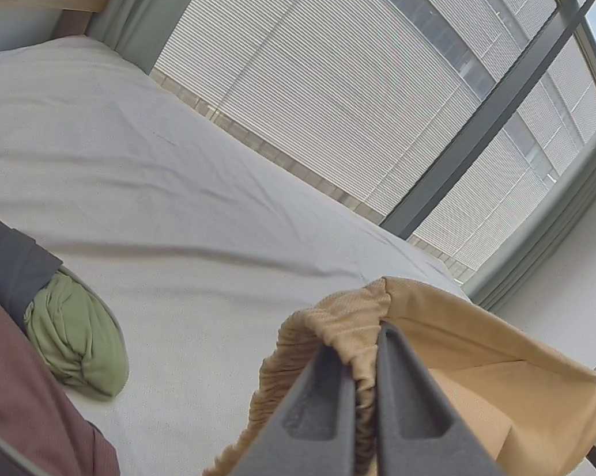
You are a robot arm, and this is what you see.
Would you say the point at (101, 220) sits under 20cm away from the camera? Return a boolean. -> False
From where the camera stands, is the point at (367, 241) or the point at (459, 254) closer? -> The point at (367, 241).
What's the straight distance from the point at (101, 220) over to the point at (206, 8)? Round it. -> 92cm.
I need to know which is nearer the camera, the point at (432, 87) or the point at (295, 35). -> The point at (295, 35).
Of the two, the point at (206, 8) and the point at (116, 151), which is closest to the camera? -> The point at (116, 151).
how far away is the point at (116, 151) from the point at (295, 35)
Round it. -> 82cm.
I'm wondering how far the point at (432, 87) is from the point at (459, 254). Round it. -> 102cm.
